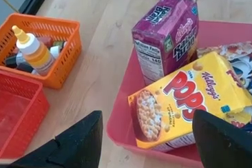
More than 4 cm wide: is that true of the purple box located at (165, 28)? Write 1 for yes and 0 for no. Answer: 1
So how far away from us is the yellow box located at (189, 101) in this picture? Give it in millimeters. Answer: 234
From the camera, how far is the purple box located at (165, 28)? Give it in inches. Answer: 9.0
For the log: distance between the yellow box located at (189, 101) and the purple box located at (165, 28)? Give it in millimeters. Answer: 80
